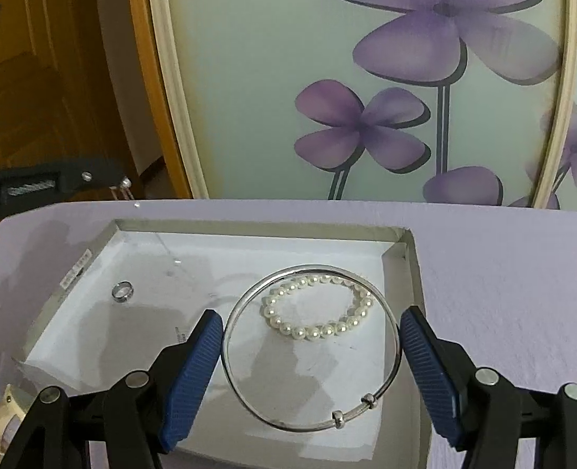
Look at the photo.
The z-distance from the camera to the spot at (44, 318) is twenty-two centimetres.
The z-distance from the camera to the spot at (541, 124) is forty-nine centimetres.
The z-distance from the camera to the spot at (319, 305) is twenty-three centimetres.
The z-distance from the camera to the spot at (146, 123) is two hundred two centimetres.
